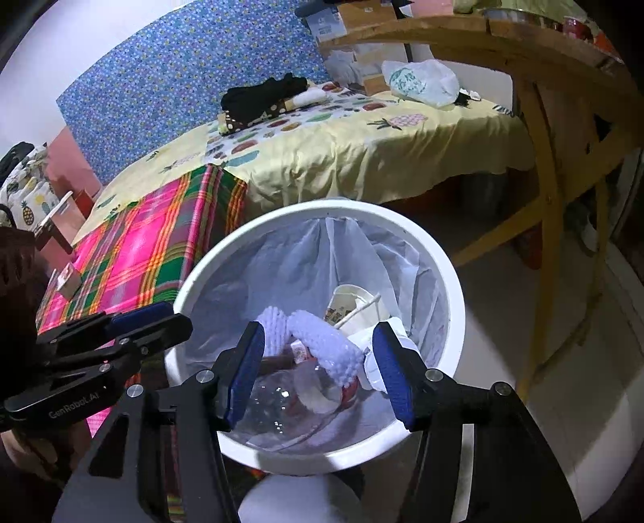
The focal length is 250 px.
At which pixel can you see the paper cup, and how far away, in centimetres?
352,301, 28 centimetres
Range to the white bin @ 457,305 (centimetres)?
about 14 centimetres
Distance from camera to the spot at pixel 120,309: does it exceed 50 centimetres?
no
